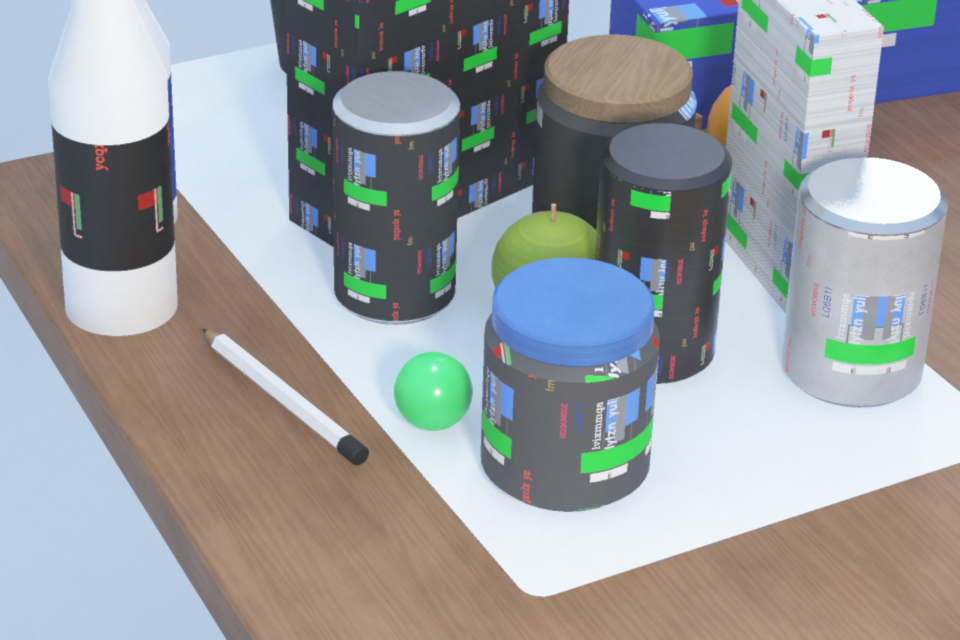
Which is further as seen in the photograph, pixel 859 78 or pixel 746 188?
pixel 746 188

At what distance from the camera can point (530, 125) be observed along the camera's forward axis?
145.6 centimetres

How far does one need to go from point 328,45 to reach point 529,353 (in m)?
0.26

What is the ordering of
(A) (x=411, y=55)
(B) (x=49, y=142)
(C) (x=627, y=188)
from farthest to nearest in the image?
(B) (x=49, y=142), (A) (x=411, y=55), (C) (x=627, y=188)

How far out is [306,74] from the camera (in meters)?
1.38

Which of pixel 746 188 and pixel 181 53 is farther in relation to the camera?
pixel 181 53

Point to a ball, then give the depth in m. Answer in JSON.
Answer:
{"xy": [433, 391], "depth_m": 1.244}

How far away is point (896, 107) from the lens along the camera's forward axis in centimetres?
157.6

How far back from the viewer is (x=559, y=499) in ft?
3.95

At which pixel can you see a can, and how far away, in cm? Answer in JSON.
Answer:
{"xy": [395, 196], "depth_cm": 130.4}

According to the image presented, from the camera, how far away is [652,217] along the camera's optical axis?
49.31 inches

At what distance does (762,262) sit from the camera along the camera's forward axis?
4.552 feet

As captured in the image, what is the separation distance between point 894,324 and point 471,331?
0.23 metres

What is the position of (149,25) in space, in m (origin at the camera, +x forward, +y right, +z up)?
(1.366, -0.179, 0.159)

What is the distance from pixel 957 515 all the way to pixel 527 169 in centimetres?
37.0

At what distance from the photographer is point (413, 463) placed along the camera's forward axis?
1.25 metres

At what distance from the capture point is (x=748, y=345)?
1343mm

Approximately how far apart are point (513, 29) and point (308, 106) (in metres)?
0.12

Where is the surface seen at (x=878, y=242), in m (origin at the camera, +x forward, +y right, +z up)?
(1.238, 0.195, 0.038)
